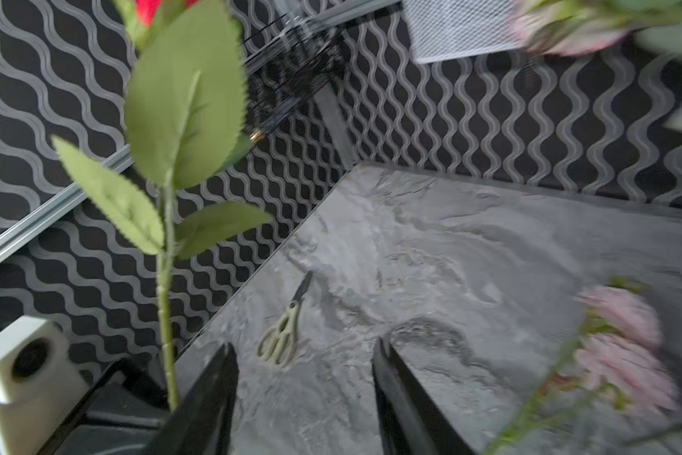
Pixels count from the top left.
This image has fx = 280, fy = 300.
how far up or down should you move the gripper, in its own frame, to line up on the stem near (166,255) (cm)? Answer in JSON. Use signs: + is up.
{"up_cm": 0.7}
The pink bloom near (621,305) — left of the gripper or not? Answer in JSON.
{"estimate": false}
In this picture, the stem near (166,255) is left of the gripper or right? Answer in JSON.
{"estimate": "left"}
